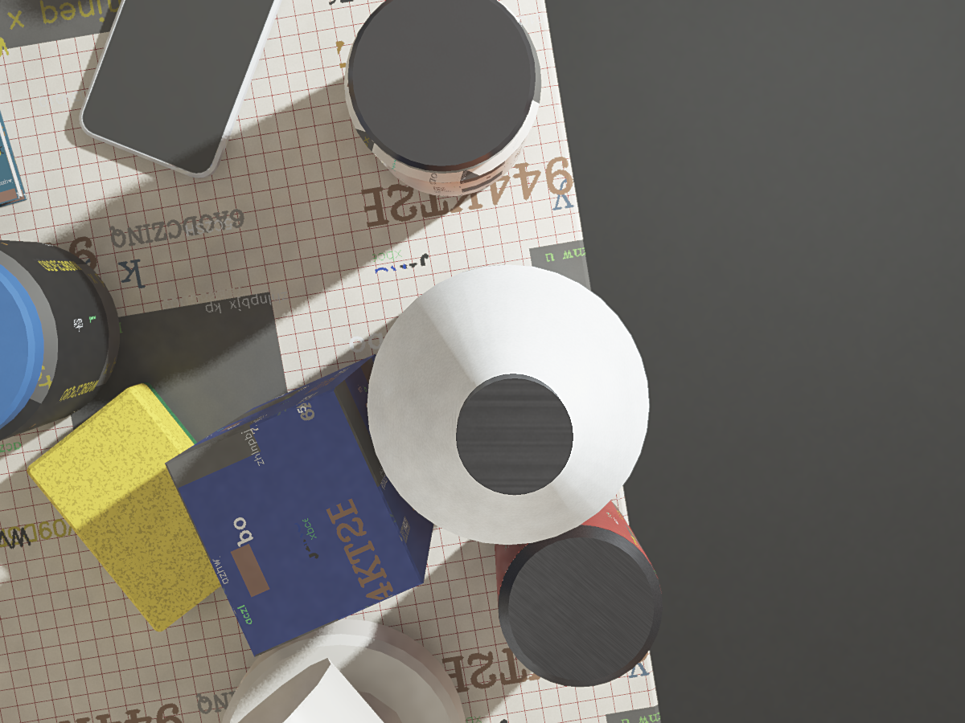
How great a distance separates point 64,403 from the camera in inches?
23.55

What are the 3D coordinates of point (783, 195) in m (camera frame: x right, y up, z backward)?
(0.331, 0.182, -1.496)

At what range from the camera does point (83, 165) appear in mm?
651

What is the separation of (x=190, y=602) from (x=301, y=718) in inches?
4.90

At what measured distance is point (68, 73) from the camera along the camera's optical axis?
64.8 centimetres

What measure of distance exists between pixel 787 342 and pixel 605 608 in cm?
101.4

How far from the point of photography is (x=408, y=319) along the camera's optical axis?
0.42 meters

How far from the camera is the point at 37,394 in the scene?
1.814ft

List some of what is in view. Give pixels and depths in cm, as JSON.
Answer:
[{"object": "jar", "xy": [444, 91], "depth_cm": 51.9}, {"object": "bottle", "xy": [507, 404], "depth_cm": 34.7}]

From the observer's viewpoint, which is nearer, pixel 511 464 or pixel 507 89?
pixel 511 464

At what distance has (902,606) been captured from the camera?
1.53 metres

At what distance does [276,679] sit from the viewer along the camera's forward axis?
0.63 m

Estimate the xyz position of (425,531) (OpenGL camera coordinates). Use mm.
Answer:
(-23, -68, -544)

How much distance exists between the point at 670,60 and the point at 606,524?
1.02 meters

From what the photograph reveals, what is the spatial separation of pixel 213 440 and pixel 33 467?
18.9cm

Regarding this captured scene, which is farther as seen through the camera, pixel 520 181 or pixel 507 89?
pixel 520 181

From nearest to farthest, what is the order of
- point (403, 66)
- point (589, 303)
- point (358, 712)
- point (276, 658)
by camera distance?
point (589, 303) → point (403, 66) → point (358, 712) → point (276, 658)

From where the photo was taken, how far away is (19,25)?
646 mm
